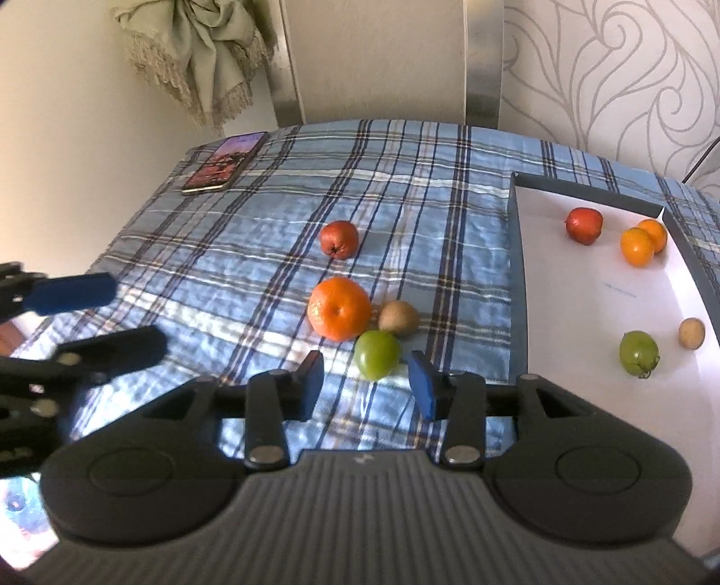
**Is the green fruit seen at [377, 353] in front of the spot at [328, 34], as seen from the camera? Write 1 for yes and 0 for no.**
1

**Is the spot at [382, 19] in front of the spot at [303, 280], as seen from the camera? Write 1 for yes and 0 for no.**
0

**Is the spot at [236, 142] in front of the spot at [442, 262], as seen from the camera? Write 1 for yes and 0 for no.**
0

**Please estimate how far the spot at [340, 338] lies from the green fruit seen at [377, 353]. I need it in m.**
Approx. 0.028 m.

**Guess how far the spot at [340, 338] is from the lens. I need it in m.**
Approx. 0.201 m.

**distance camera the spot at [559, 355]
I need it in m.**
Approx. 0.182 m.

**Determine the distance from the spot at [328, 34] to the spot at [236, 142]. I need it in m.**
Approx. 0.228 m.

